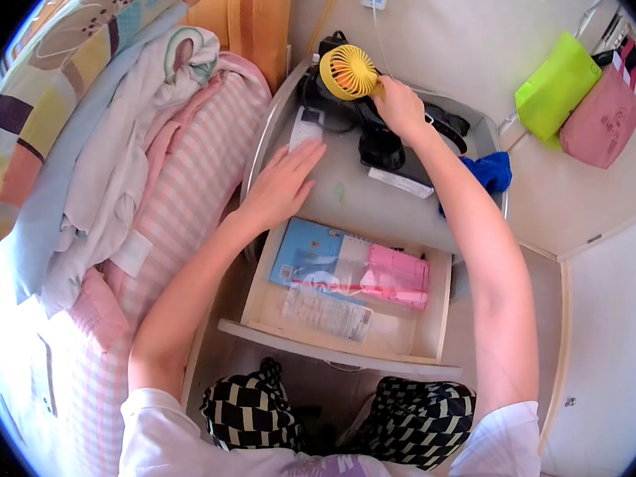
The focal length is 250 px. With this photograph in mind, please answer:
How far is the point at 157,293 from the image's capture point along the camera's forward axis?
281 millimetres

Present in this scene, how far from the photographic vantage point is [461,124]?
50.7cm

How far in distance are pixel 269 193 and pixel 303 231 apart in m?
0.287

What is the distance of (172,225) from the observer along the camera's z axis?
30.6 centimetres

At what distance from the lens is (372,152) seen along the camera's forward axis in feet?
1.243

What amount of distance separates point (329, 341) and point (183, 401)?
352 millimetres

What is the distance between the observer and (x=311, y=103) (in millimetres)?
485

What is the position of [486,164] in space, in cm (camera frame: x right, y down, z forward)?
(34.1, -15.2, 39.6)

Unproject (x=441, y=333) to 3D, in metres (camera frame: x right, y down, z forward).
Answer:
(0.255, 0.199, 0.439)

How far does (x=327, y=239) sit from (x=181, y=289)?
0.393 m

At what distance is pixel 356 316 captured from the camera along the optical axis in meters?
0.543

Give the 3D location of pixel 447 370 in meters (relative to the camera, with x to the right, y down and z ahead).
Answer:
(0.236, 0.245, 0.358)

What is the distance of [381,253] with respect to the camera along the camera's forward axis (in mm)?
573

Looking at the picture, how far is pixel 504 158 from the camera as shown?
0.381 metres

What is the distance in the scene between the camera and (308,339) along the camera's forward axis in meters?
0.522

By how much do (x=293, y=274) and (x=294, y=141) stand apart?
11.75 inches
